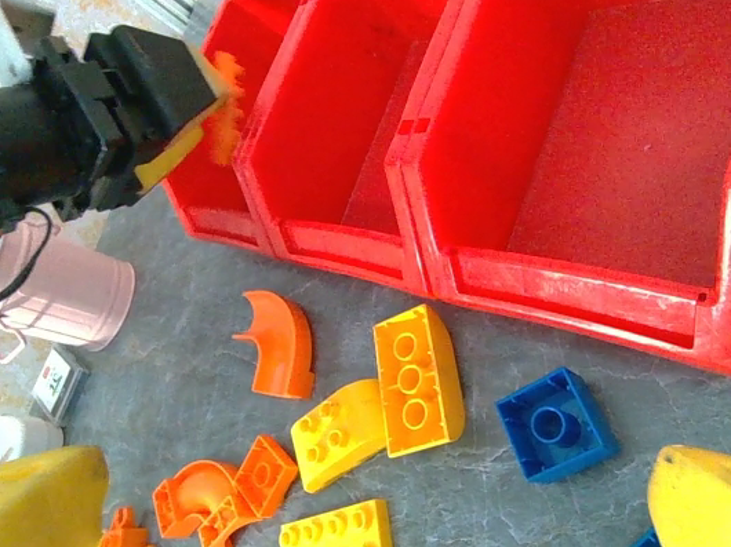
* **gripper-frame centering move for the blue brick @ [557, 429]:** right: 6.8 cm; down: 7.1 cm
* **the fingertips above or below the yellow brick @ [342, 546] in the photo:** above
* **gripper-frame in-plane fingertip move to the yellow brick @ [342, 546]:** left: 1.7 cm; down: 15.4 cm
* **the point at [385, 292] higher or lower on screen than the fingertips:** higher
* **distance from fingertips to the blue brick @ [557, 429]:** 13.2 cm
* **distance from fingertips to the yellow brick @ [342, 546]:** 18.4 cm
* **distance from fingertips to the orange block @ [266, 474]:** 23.4 cm
